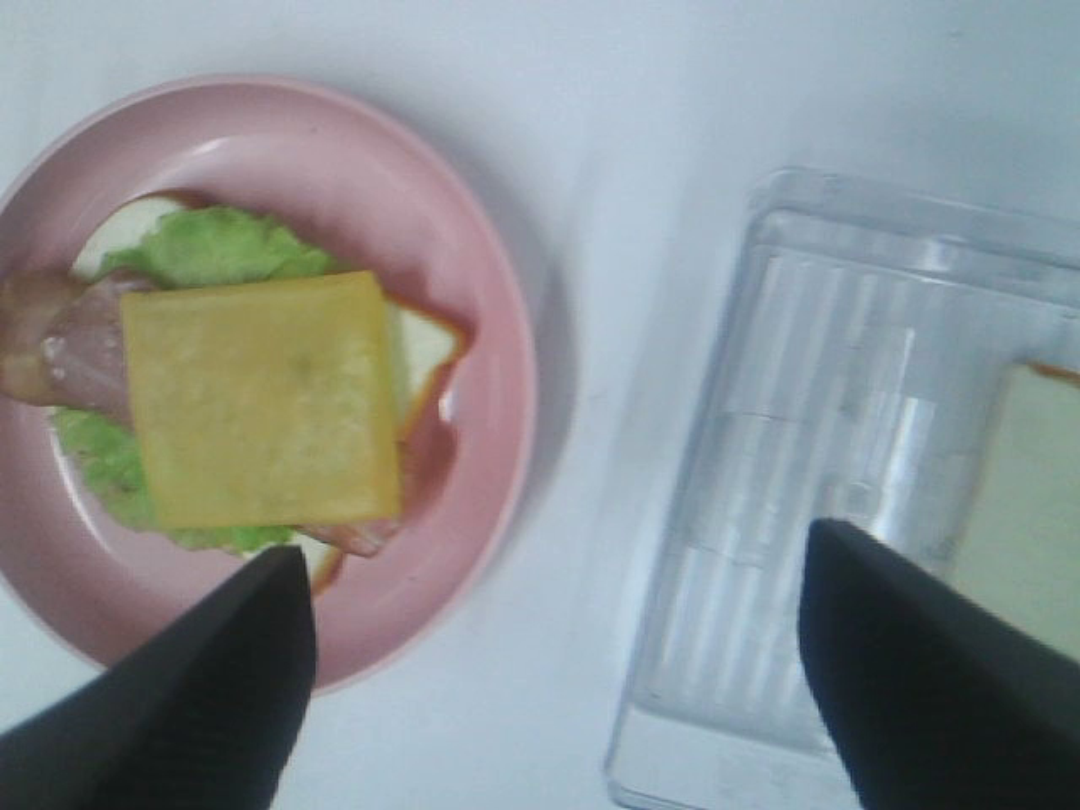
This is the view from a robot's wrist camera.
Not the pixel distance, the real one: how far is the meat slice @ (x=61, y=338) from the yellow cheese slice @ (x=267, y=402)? I'd say 2.9 inches.
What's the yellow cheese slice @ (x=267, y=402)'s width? I'd put it at 3.4 inches.
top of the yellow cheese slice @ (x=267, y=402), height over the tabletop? Its top is 1.4 inches up.
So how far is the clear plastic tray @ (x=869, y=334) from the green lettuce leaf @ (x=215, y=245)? About 8.6 inches.
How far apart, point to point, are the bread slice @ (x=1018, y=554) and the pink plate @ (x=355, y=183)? 9.4 inches
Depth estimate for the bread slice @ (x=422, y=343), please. 10.9 inches or so.
